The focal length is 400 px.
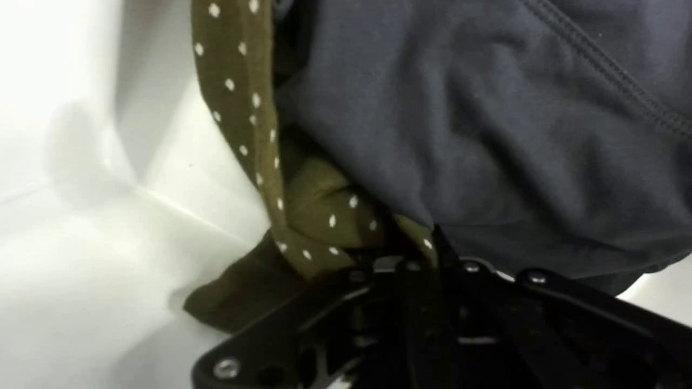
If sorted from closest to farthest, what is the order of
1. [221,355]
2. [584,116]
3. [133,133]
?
[221,355]
[584,116]
[133,133]

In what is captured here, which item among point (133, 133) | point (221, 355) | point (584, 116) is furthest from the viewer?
point (133, 133)

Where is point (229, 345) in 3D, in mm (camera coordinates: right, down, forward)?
(-27, 34, 91)

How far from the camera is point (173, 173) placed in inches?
6.87

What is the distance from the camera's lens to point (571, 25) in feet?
0.358

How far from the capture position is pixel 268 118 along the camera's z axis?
12.2cm

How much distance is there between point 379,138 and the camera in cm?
12.3

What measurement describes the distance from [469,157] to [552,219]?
0.123ft

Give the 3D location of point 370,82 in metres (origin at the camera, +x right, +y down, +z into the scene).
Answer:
(0.007, -0.033, 0.115)

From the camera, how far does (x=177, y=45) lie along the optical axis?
0.160 metres

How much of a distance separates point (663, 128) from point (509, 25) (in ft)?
0.195

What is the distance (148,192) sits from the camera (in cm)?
17.5

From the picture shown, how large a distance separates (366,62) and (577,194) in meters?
0.080

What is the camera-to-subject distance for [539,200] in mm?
130

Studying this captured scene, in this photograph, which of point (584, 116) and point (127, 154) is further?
point (127, 154)

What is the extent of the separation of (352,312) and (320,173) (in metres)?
0.048

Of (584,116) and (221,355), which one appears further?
(584,116)

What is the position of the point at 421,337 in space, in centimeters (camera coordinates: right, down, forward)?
(1.6, 3.1, 8.8)

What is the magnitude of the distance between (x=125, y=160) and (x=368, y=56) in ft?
0.390

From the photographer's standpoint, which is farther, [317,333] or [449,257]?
[449,257]

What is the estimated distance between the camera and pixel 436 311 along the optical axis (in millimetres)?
97

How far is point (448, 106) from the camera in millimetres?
118
